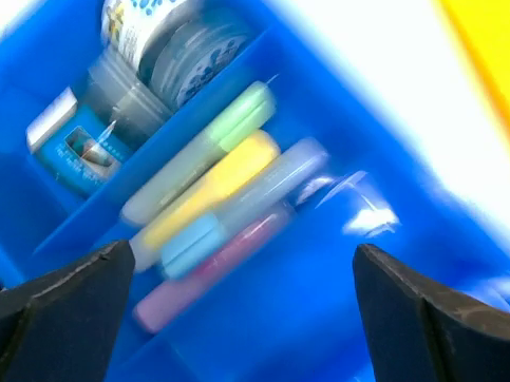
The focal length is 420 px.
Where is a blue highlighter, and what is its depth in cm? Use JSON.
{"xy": [304, 158], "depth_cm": 24.0}
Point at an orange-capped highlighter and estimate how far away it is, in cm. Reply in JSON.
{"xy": [258, 149], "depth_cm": 24.8}
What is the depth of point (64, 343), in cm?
10.2
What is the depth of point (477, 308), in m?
0.085
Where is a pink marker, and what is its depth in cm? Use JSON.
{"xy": [169, 299], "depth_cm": 25.6}
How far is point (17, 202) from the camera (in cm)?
24.9
